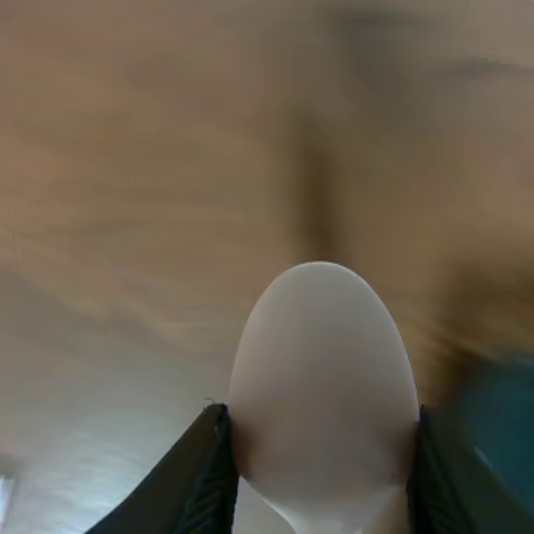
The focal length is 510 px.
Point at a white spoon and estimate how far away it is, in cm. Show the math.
Location: (323, 406)
Opposite edges: (230, 398), (416, 398)
Apparent size = 416 - 230 = 186 px
Physical size ≈ 3.3 cm
Distance = focal length · physical size / apparent size = 510 · 3.3 / 186 = 9.0 cm
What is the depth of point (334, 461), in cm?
8.8
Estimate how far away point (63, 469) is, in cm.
29.9
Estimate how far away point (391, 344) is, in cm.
9.0
